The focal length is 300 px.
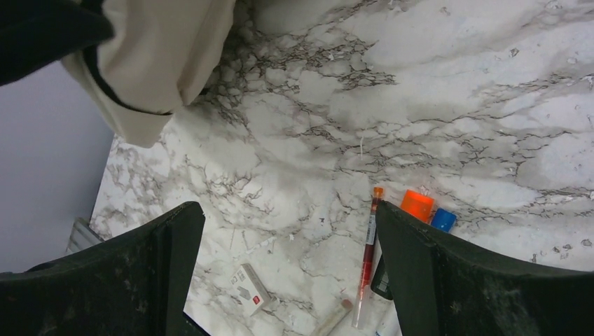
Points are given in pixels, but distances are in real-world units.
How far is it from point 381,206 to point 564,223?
19.5 cm

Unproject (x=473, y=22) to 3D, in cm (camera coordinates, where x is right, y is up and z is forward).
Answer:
(16.8, 14.2, 28.9)

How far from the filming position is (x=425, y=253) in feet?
0.29

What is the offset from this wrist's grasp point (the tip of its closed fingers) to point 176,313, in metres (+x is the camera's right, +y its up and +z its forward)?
(-0.043, -0.038, -0.030)

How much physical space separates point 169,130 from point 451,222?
456 mm

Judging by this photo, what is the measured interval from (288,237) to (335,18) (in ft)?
0.90

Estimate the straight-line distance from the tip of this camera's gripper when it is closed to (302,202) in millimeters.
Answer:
217

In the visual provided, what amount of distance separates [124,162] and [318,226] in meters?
0.45

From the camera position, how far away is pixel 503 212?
10.12 inches

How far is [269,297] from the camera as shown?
0.37 m

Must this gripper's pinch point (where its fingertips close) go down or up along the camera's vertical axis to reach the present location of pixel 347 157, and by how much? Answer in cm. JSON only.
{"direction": "up", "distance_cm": 3.3}

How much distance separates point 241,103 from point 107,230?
1.313 ft

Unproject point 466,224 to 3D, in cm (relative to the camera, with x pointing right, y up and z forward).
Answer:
(15.0, -4.9, 27.0)

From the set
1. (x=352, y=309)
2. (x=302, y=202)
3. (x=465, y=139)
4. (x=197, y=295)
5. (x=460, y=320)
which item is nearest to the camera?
(x=460, y=320)

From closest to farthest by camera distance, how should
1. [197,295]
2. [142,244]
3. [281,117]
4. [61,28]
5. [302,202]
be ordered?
[142,244], [61,28], [302,202], [281,117], [197,295]

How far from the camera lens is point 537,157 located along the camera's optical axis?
0.25 metres

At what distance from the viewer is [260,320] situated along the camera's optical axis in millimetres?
375

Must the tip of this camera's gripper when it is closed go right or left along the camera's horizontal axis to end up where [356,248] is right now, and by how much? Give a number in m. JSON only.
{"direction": "right", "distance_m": 0.066}

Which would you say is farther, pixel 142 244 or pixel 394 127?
pixel 394 127

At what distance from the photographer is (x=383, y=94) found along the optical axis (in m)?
0.33

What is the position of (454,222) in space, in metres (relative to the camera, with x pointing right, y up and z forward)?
(0.142, -0.048, 0.274)

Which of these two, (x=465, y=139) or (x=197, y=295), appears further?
(x=197, y=295)

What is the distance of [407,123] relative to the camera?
0.31 m

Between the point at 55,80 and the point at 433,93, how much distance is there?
2.173ft

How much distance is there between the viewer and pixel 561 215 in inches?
9.31

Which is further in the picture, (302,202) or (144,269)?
(302,202)

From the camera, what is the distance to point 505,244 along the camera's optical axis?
25.3 centimetres
